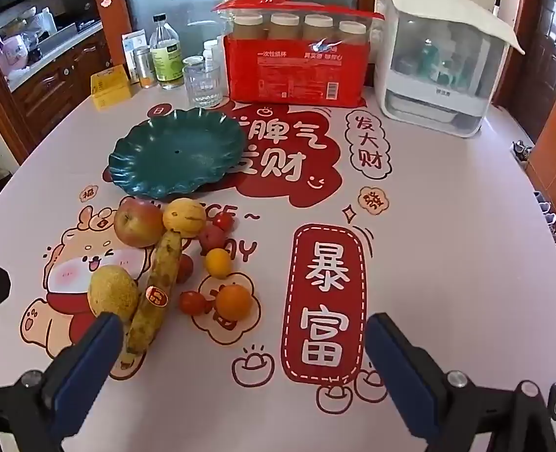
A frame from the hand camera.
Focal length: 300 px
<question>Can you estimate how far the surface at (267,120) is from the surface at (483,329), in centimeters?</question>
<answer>51.6 centimeters</answer>
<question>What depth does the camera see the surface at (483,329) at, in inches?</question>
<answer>12.4 inches</answer>
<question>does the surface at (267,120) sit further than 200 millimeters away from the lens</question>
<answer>Yes</answer>
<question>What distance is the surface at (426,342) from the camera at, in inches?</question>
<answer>12.2 inches</answer>
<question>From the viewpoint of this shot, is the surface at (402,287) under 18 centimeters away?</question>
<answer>No</answer>
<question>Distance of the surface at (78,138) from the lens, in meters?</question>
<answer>0.545 meters</answer>
